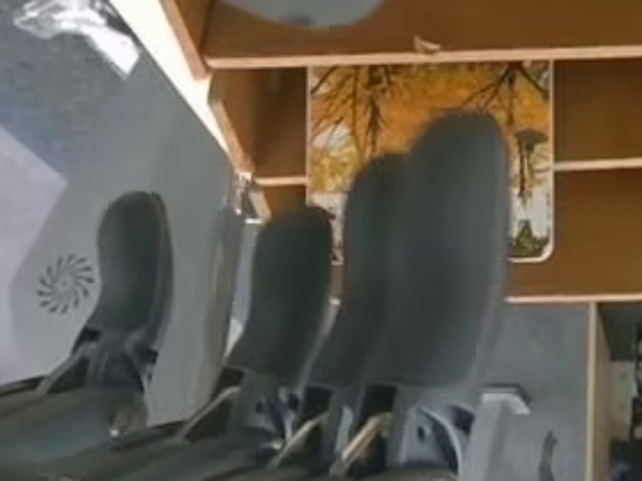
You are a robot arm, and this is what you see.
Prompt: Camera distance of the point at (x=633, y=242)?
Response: 8.7 in.

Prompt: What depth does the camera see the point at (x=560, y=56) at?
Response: 7.6 in.

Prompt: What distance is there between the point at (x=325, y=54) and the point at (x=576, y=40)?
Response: 2.0 in.

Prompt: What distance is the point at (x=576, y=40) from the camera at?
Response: 7.5 in.

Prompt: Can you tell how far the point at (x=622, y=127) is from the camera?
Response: 8.1 in.

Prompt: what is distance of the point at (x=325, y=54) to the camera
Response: 8.1 in.

